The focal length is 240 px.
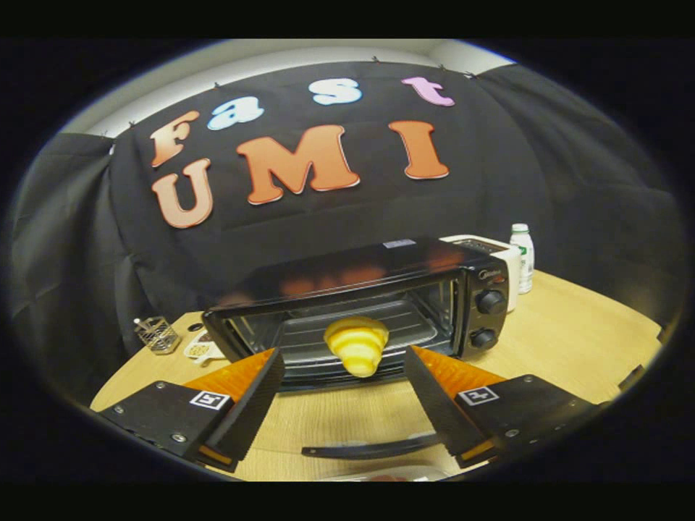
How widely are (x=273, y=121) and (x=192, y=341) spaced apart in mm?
839

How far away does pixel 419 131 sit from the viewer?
70.2cm

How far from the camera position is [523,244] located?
14.50 inches

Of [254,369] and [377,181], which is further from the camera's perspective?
[377,181]

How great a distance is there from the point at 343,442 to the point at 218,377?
191 millimetres

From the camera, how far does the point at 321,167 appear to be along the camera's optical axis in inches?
29.02

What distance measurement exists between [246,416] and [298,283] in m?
0.181

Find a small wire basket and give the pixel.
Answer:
[156,334]

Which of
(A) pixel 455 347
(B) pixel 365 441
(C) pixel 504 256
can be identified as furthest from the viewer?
(C) pixel 504 256

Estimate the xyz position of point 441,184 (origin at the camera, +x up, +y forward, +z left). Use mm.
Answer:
(312, 753, -331)

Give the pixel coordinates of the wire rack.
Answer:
(303, 337)

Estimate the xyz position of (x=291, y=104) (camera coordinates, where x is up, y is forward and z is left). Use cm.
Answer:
(65.8, 66.4, 19.9)

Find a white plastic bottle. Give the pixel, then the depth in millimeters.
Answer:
[527,257], 368 millimeters

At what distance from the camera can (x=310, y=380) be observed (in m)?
0.262

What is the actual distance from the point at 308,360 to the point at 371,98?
3.037 ft

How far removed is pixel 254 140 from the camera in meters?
0.696

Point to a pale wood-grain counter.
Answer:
(568, 339)

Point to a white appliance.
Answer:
(489, 250)

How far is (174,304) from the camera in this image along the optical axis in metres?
0.853

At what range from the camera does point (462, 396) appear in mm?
71

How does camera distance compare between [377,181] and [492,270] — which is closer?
[492,270]

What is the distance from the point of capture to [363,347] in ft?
0.747
